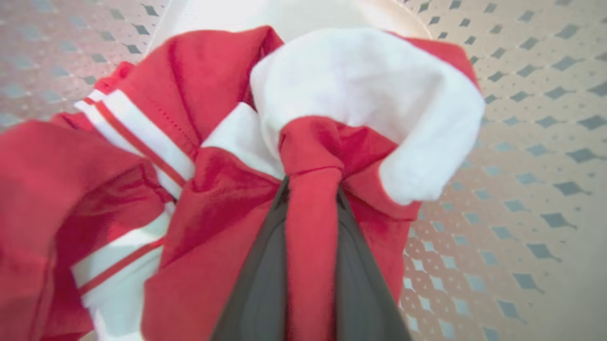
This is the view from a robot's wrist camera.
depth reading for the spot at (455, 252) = 4.0 inches
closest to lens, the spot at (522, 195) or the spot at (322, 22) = The spot at (522, 195)
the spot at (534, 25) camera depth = 3.4 inches
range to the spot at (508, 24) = 3.8 inches
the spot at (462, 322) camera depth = 3.5 inches
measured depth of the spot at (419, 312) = 4.3 inches
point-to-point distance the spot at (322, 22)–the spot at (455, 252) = 6.7 inches
